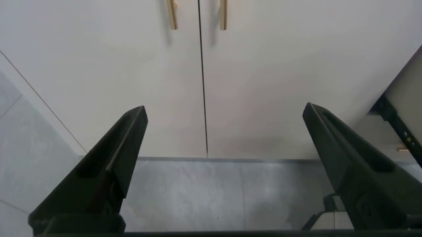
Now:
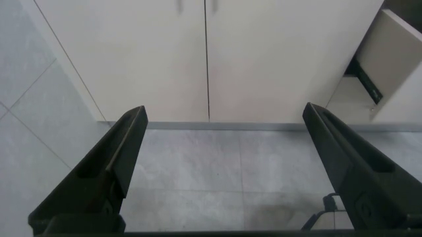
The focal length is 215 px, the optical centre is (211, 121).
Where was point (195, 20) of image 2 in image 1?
[188, 55]
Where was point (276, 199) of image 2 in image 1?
out of view
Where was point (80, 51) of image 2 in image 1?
[50, 87]
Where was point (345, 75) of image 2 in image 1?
[369, 113]
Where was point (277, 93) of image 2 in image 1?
[288, 131]
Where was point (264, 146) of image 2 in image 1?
[269, 182]
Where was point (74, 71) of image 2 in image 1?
[46, 108]
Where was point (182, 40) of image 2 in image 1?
[173, 77]
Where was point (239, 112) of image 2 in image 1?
[241, 149]
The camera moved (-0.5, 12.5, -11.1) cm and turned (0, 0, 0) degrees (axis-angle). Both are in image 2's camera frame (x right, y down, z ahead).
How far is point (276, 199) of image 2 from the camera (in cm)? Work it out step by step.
Same point in image 1: out of view, so can't triangulate
Depth ≈ 77.2 cm
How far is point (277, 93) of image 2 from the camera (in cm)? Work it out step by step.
Same point in image 1: (288, 131)
Lens distortion: small
Without the rotation = (288, 131) rotated by (0, 0, 0) degrees = (288, 131)
Parallax in y = 131 - 93 = 38 px
Pixels from centre = 131 - 121 = 10 px
Depth = (focal length * move down - pixels from centre * move ahead) / parallax = (215 * 12.5 - 10 * (-11.1)) / 38 = (2687.5 - (-111)) / 38 = 2798.5 / 38 = 73.6 cm
